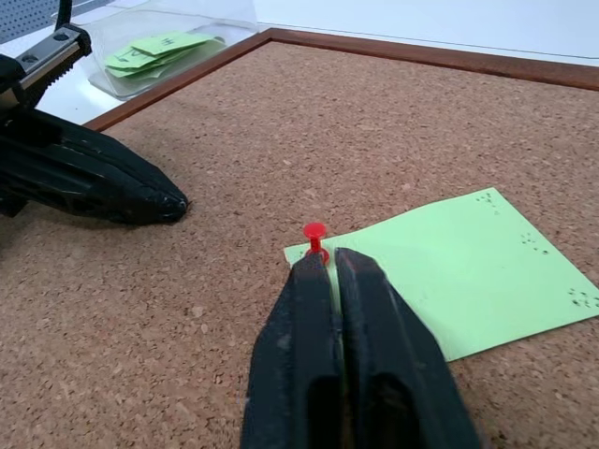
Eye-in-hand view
(1) How far off is the spot at pixel (x=549, y=133) from whoever took this picture?
(1) 30.4 cm
(2) 14.3 cm
(3) 6.8 cm
(4) 3.2 cm
Solution: (2)
(2) How far off is the spot at pixel (x=172, y=270) from whoever took this picture?
(1) 19.6 cm
(2) 12.8 cm
(3) 30.0 cm
Solution: (2)
(3) How far off is the spot at pixel (x=361, y=262) from whoever took this picture?
(1) 8.9 cm
(2) 2.9 cm
(3) 15.6 cm
(4) 5.1 cm
Solution: (1)
